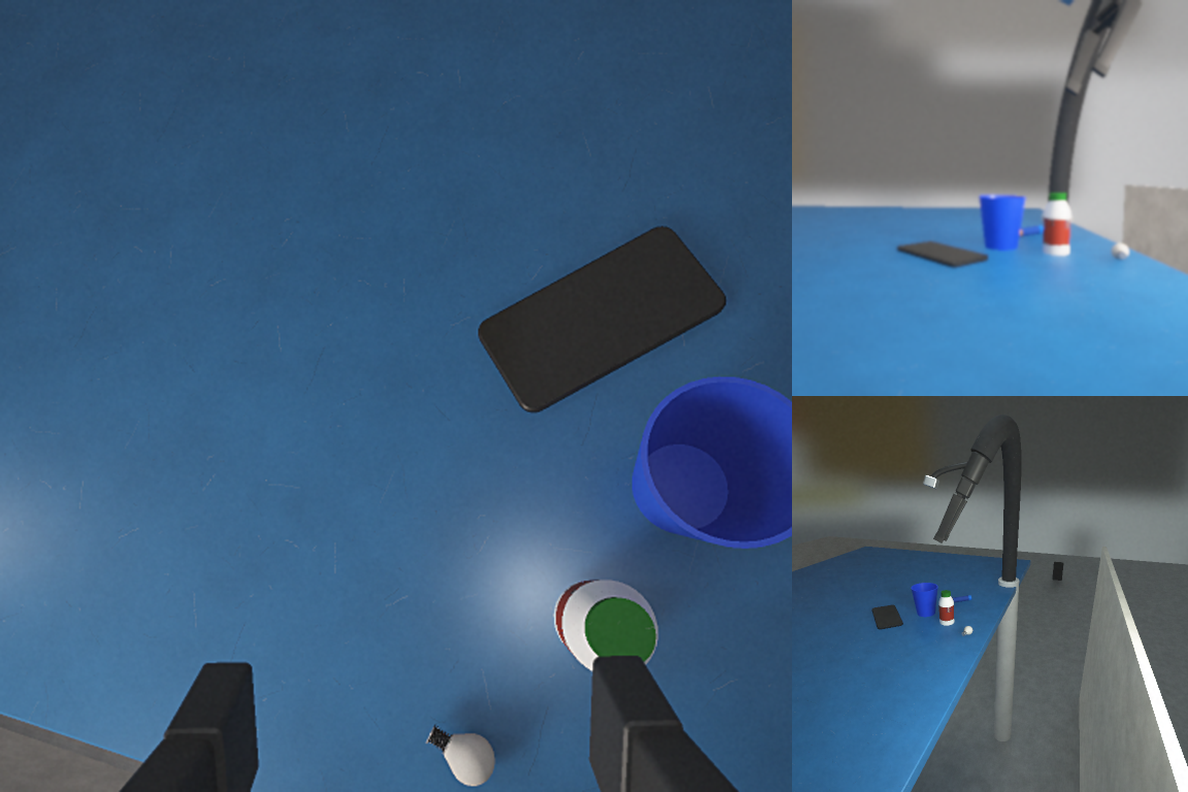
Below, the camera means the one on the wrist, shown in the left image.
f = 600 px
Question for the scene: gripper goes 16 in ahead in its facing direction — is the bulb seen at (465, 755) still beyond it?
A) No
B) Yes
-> A)
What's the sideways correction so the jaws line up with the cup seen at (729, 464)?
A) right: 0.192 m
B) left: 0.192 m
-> A)
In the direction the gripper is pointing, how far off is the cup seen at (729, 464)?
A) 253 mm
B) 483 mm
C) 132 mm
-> A)
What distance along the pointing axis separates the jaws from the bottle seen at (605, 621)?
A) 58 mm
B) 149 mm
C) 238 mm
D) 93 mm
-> B)
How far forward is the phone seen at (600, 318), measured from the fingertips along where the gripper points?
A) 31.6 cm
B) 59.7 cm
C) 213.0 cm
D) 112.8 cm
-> A)
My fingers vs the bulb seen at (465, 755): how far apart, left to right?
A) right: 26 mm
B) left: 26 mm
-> A)
